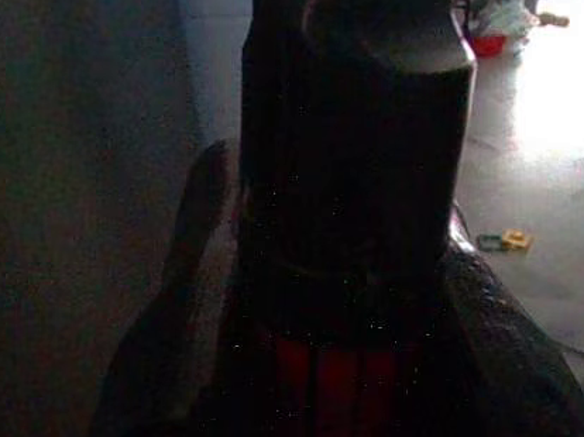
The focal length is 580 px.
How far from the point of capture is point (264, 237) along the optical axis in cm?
6.2

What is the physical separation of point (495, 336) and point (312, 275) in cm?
2.0

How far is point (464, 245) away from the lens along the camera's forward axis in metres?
0.071

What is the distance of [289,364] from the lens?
0.066m

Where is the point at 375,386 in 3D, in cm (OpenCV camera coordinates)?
(1.0, 1.9, 6.7)

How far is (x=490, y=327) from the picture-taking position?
6.2 centimetres

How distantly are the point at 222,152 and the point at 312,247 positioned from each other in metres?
0.045

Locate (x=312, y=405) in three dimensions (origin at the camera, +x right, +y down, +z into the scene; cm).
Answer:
(0.2, 2.2, 6.8)

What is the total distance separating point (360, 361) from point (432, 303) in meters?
0.010

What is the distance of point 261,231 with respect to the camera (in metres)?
0.062

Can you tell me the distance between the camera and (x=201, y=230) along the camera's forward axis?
74mm

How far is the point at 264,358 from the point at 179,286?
1.3 centimetres

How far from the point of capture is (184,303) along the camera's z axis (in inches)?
2.51

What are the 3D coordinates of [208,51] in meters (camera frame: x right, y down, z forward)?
(-0.132, -0.262, 0.883)

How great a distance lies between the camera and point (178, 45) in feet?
2.647

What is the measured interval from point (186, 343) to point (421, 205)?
0.028m

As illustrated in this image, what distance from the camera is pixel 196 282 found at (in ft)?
0.216
